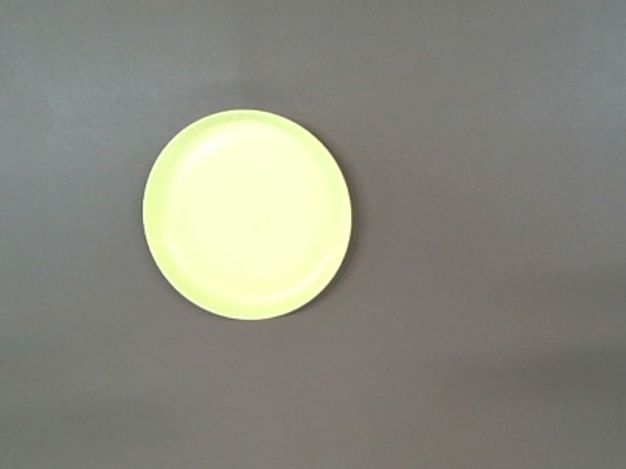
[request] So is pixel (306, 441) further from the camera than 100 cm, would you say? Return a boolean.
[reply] false
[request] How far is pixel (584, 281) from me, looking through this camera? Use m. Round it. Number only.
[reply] 0.54
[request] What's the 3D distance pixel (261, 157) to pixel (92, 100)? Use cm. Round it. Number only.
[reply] 16
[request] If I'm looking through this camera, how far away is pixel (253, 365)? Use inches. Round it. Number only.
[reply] 23
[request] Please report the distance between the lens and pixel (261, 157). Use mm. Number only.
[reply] 546
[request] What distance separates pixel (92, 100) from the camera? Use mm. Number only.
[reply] 559
